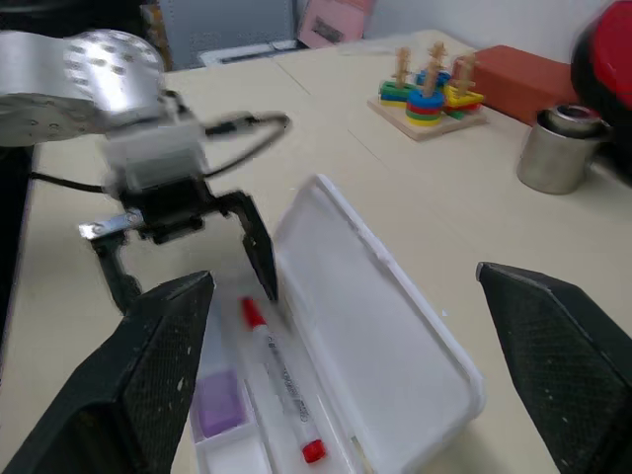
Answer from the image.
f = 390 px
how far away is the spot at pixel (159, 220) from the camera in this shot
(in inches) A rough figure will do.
The depth is 9 inches.
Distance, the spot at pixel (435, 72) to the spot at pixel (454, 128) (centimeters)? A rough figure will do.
Straight line: 8 centimeters.
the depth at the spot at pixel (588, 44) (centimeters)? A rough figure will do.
Around 43 centimeters.
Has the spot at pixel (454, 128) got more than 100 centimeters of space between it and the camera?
No
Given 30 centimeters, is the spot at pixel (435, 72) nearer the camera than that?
No
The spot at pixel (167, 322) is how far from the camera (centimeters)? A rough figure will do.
Its depth is about 7 centimeters.
